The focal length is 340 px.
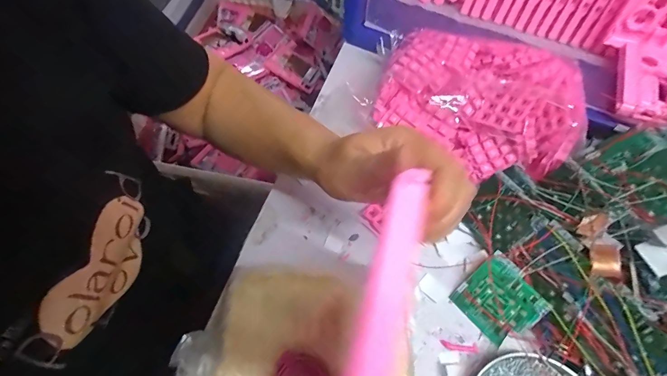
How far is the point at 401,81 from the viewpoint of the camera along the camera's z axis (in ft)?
1.369

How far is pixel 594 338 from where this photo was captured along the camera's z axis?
0.313 meters

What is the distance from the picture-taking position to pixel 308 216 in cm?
41.3

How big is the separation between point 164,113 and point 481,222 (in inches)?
14.32

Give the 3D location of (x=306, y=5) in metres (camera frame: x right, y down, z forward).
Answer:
(-0.094, -0.636, 1.185)

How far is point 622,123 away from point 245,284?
20.57 inches

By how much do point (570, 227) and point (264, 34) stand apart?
1083mm

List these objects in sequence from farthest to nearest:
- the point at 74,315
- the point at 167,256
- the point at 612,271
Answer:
1. the point at 167,256
2. the point at 612,271
3. the point at 74,315

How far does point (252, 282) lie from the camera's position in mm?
333

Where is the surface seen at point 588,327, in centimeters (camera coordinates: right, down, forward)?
(23.8, 12.9, 31.6)

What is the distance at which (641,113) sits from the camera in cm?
43.7

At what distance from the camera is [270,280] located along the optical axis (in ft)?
1.104

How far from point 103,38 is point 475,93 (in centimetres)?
39.0

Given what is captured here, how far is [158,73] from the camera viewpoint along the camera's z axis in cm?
34.1

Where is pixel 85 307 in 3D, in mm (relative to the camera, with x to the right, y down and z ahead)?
(-167, 80, 228)

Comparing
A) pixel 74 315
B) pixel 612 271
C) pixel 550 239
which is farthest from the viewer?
pixel 550 239

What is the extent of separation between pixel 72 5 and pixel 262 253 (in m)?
0.291

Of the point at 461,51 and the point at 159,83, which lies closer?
the point at 159,83

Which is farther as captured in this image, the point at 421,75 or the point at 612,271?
the point at 421,75

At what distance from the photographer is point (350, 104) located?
0.511 meters

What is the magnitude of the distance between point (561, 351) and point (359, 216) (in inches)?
9.46

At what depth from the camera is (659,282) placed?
292 millimetres

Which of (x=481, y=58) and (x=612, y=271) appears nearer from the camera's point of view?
(x=612, y=271)
